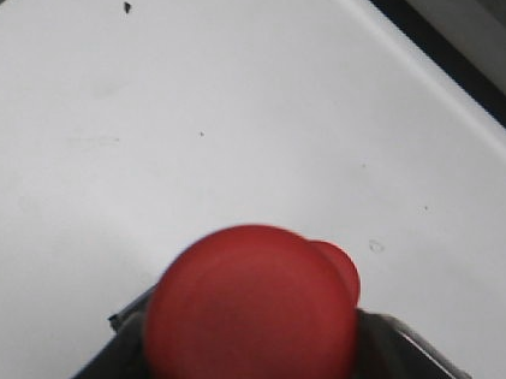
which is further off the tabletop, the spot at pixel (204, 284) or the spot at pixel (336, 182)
spot at pixel (204, 284)
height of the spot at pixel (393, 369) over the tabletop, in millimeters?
208
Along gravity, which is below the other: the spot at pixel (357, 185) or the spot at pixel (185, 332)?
spot at pixel (357, 185)
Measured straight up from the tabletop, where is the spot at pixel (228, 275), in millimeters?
196
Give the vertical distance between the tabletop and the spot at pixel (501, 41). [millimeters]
42
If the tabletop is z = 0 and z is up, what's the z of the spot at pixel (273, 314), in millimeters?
197
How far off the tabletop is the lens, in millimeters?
297
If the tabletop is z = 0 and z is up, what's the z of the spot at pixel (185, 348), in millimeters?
194
